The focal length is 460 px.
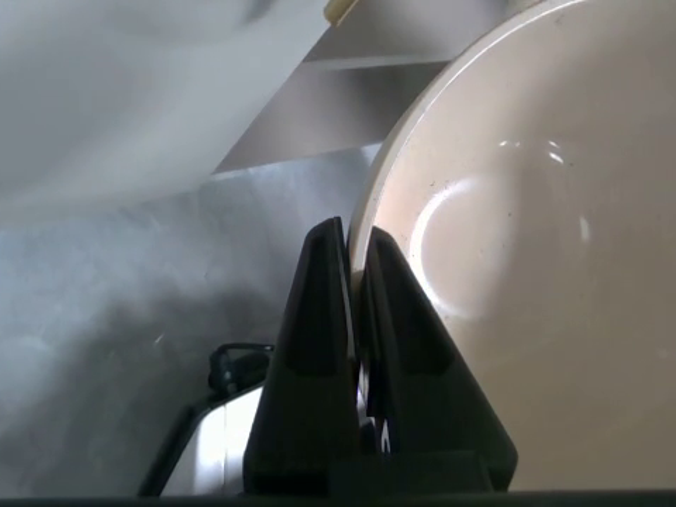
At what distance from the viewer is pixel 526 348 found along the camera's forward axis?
0.161 metres

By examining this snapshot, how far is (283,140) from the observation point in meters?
0.654

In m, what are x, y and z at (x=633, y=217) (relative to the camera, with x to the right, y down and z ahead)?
(0.096, -0.012, 0.153)

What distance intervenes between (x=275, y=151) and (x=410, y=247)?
52.9 cm

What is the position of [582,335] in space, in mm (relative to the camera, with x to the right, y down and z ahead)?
(84, 28, 160)

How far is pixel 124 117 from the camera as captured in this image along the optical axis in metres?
0.303

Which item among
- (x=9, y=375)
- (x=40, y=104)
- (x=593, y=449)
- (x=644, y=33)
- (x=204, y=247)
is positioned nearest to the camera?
(x=644, y=33)

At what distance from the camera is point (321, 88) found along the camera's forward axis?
0.690 m

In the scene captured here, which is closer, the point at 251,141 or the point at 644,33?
the point at 644,33

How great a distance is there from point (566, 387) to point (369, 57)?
33.6cm

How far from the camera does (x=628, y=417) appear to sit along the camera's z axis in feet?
0.495

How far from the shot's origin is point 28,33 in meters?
0.185

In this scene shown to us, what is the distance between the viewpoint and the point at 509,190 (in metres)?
0.154

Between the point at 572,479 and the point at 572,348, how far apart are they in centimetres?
4.2

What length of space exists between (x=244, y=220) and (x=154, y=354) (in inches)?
9.80

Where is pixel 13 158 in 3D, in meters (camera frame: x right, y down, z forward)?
(-0.222, -0.065, 0.300)

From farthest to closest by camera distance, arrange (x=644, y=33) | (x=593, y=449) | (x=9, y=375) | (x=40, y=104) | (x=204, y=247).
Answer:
(x=204, y=247)
(x=9, y=375)
(x=40, y=104)
(x=593, y=449)
(x=644, y=33)

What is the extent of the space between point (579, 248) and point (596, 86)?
0.054 meters

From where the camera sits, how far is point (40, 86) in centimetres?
22.8

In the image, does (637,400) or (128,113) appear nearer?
(637,400)

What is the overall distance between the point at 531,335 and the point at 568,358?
1.4cm

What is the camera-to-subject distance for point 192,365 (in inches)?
27.30

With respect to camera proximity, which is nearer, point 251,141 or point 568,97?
point 568,97
